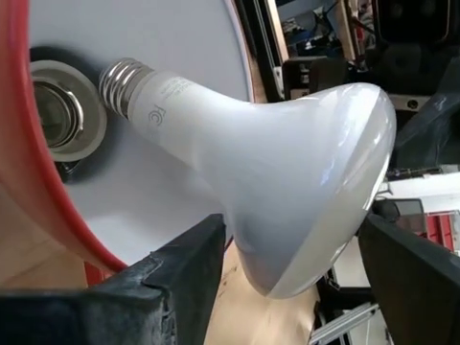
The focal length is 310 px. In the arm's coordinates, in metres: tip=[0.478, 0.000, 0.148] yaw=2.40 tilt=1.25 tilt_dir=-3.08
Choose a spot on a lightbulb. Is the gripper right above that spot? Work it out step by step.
Lightbulb: pixel (285, 163)
Spot straight below the gripper: (34, 256)
Offset right in the picture ≈ -0.021 m (as if seen from straight overhead; perspective puts the point's pixel right of the landing spot)
Offset up in the picture ≈ 0.016 m
Picture right, in the arm's axes = (cos(yaw), sin(yaw)) = (cos(2.40), sin(2.40)) = (-0.737, 0.675)
Picture up, in the arm's axes = (-sin(yaw), cos(yaw)) = (-0.675, -0.737)
Move = offset right · picture right + offset up · picture up = -0.021 · (-0.737, 0.675) + 0.016 · (-0.675, -0.737) = (0.005, -0.026) m
Goal = tip + move = (0.478, 0.000) + (0.005, -0.026) = (0.483, -0.026) m
Length of the move = √(0.005² + (-0.026)²) = 0.026 m
Lined up (within 0.02 m)? 0.026 ≥ 0.02, so no
